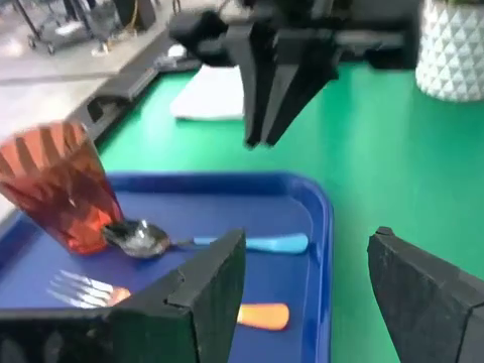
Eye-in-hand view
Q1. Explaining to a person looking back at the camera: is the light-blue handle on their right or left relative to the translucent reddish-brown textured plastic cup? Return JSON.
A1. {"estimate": "left"}

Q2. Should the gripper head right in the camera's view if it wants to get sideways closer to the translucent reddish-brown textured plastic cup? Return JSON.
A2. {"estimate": "no"}

